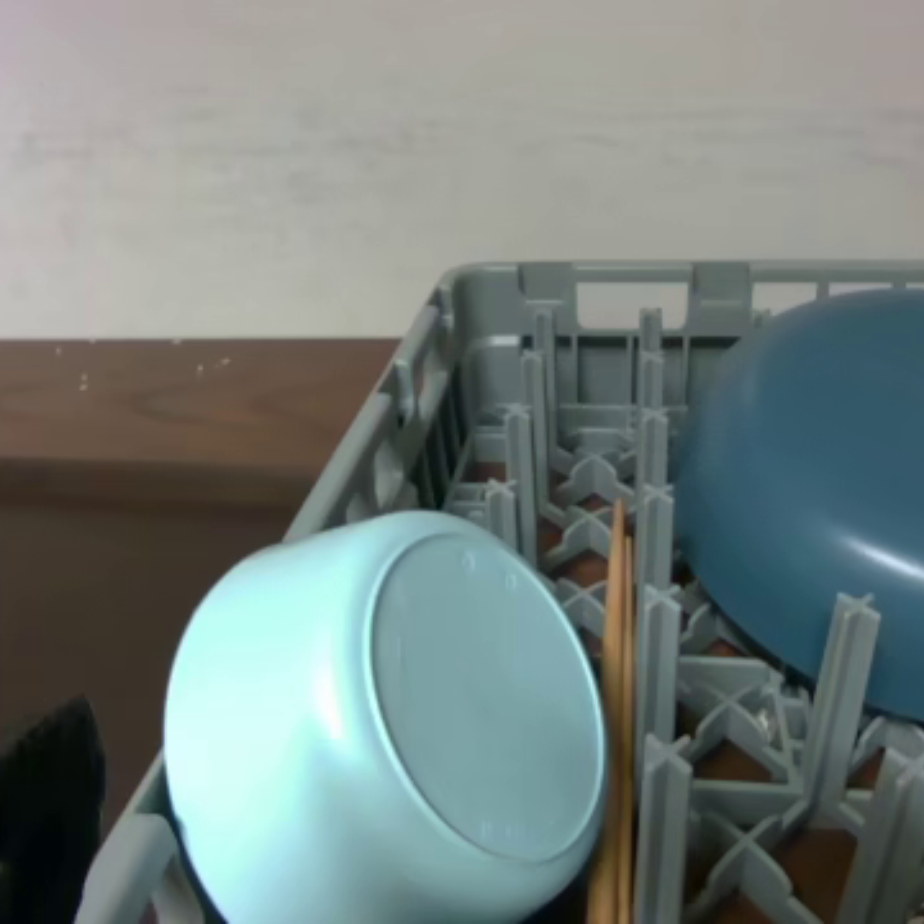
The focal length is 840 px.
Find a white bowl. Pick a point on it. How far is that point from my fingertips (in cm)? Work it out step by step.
Where the fingertips would meet: at (526, 763), depth ≈ 9.5 cm
White bowl: at (386, 727), depth ≈ 17.0 cm
Forward = object depth - fingertip depth = 17.0 - 9.5 = 7.5 cm
Right of the fingertips ≈ -2.9 cm
Down from the fingertips ≈ 2.0 cm
Total distance = √(forward² + right² + down²) = √(7.5² + (-2.9)² + 2.0²) = 8.3 cm
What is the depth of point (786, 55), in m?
0.51
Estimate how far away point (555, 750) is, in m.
0.20
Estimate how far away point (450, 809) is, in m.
0.17
